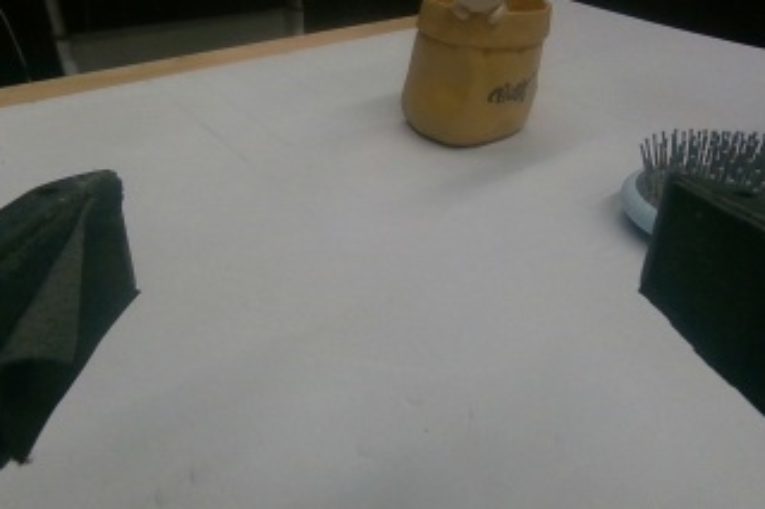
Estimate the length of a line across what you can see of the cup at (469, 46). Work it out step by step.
Actual span: about 9.7 cm
Opposite edges: (416, 35), (538, 60)
Span in the image = sqrt((538 - 416)^2 + (60 - 35)^2) = 125 px
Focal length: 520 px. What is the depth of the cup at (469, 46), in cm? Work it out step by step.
Depth = focal length * actual span / span in the image = 520 * 9.7 / 125 = 40.4 cm
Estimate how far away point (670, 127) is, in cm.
47.0
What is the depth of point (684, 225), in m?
0.084
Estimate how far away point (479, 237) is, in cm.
32.6
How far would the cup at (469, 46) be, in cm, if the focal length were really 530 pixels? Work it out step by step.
Depth = focal length * actual span / span in the image = 530 * 9.7 / 125 = 41.1 cm
